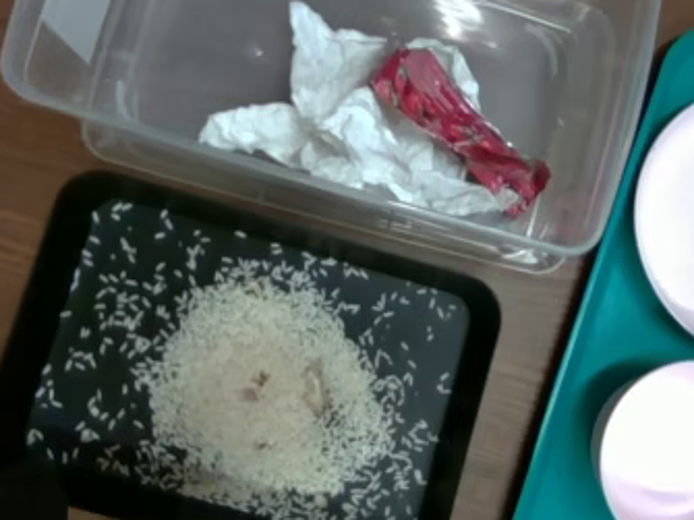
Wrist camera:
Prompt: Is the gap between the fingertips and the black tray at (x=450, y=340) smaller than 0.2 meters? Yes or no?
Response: No.

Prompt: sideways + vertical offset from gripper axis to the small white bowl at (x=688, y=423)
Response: 0.199 meters to the right; 0.224 meters down.

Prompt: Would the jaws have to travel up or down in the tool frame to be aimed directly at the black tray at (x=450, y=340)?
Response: Down.

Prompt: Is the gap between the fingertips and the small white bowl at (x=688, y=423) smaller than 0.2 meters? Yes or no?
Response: No.

